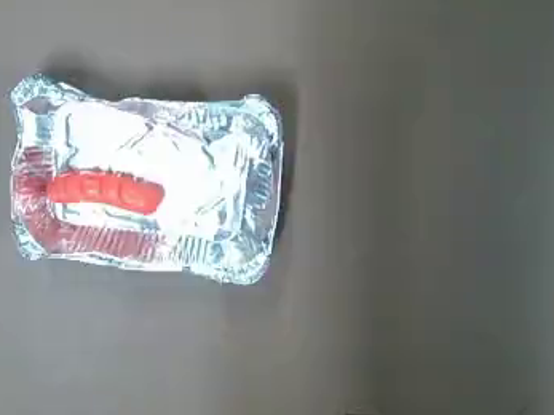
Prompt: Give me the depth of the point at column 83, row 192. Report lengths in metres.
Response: about 0.528 metres

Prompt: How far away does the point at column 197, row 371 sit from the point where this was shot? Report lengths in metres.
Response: about 0.588 metres

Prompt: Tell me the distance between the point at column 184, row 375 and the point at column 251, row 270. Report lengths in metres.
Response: about 0.140 metres

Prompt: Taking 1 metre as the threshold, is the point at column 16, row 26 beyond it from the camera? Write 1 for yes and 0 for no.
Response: 0

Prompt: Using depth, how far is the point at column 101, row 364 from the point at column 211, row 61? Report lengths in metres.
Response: about 0.303 metres

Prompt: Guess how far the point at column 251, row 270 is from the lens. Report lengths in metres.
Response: about 0.531 metres

